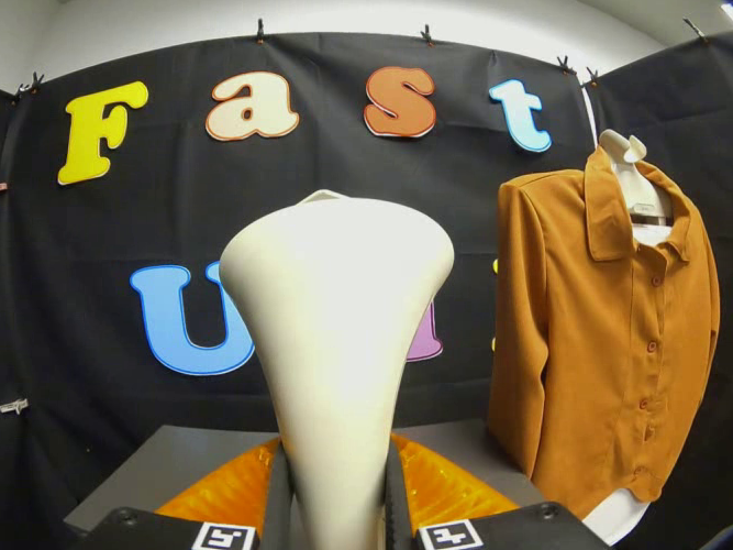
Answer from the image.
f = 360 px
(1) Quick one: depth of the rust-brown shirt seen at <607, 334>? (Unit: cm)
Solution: 37.4 centimeters
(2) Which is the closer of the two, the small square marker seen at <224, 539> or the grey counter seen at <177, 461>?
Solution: the small square marker
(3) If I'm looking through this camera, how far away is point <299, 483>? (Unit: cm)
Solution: 10.9 centimeters
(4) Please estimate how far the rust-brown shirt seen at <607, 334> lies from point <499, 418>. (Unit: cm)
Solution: 18.9 centimeters
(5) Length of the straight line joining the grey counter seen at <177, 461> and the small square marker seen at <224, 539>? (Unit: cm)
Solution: 47.2 centimeters
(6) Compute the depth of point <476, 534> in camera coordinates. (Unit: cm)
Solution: 6.1 centimeters
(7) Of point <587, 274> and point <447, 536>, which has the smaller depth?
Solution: point <447, 536>
